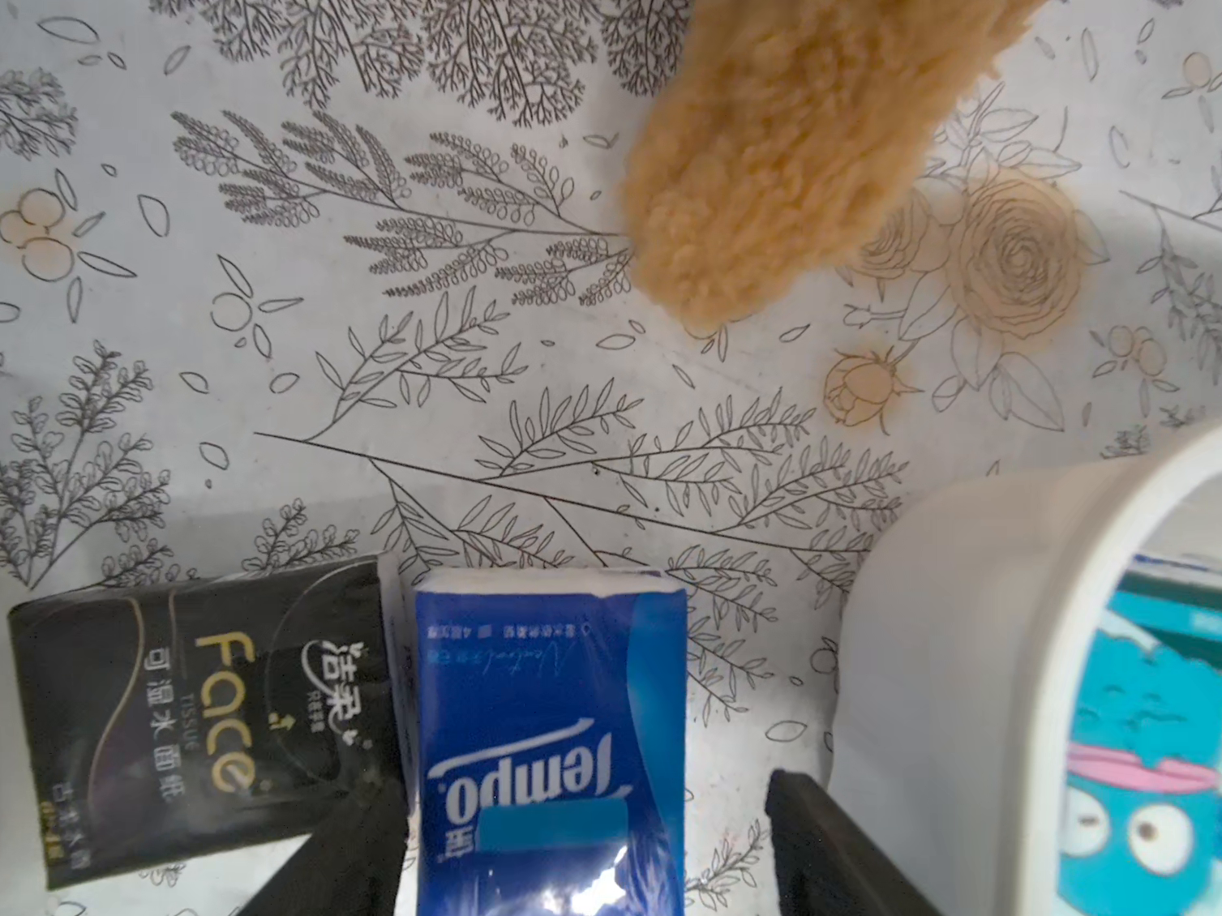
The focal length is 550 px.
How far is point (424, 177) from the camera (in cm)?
12.5
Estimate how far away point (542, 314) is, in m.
0.13
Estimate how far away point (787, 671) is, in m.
0.14
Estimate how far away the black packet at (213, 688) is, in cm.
9.4
